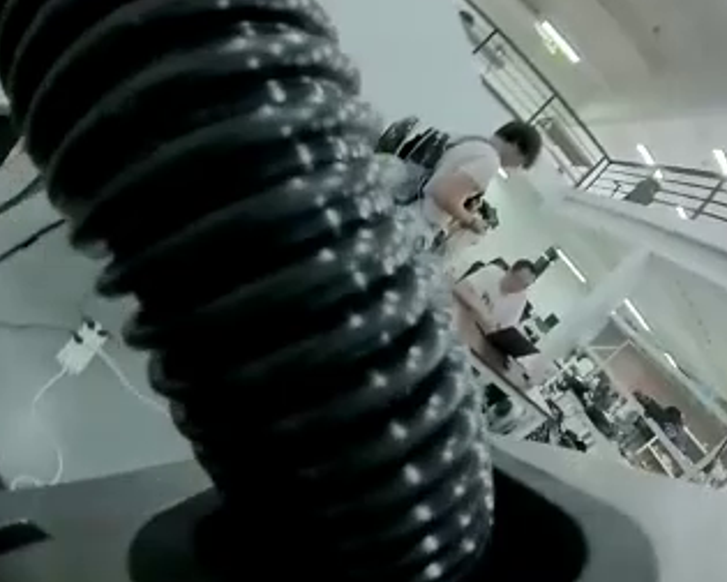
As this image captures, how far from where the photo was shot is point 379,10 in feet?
10.349

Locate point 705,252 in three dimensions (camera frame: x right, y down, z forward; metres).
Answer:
(3.110, -0.290, 2.355)

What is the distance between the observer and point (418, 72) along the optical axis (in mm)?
3468

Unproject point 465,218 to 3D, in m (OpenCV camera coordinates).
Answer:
(0.470, -0.334, 1.547)

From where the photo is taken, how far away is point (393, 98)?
359.2 centimetres

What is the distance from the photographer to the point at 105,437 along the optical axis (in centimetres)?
93.9

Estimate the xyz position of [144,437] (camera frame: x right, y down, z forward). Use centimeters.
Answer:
(-73.1, 49.6, 103.7)

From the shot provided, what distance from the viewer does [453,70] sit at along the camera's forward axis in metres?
3.455

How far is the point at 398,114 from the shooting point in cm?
367.6

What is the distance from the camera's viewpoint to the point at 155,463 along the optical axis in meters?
1.007

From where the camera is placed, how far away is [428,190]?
1.513 meters

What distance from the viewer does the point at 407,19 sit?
3.195 metres
